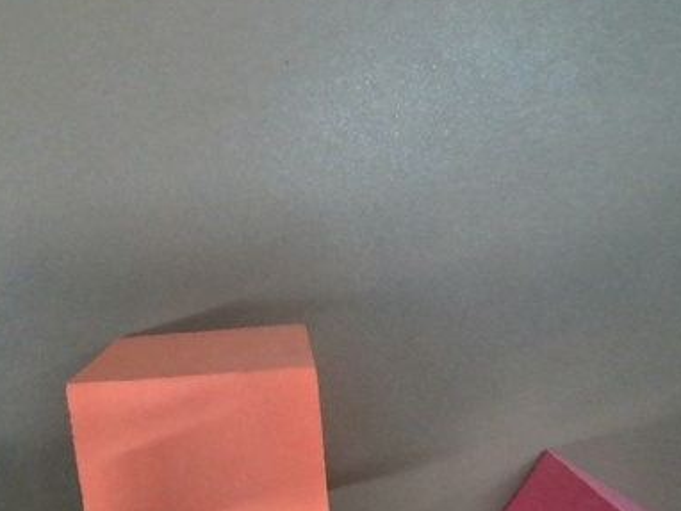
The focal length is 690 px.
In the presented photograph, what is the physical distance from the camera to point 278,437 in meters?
0.17

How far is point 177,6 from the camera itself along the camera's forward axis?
21.6cm

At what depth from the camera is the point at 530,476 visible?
237mm

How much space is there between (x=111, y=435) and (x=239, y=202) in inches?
3.42

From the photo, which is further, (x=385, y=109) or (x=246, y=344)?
(x=385, y=109)

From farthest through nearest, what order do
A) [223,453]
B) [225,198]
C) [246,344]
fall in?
1. [225,198]
2. [246,344]
3. [223,453]

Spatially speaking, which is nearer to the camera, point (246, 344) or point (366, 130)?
point (246, 344)

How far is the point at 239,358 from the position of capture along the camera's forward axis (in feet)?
0.60

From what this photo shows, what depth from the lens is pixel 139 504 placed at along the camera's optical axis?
0.17m

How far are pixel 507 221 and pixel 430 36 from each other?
6.4cm

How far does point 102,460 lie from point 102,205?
8.7cm

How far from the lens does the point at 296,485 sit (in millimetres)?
172

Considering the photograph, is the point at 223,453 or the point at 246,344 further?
the point at 246,344

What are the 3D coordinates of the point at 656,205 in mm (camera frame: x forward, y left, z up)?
(234, -101, 16)

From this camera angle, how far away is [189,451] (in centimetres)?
16.9

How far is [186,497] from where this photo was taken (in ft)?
0.56

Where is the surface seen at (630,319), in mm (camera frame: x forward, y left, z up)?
(236, -95, -21)

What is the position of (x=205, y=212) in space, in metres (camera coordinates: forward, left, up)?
(0.221, 0.044, 0.014)

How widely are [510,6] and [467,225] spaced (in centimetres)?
6.9

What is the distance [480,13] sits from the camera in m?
0.23

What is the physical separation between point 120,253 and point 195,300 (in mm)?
29

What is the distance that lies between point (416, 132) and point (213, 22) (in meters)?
0.07

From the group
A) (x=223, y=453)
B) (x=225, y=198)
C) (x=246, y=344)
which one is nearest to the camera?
(x=223, y=453)
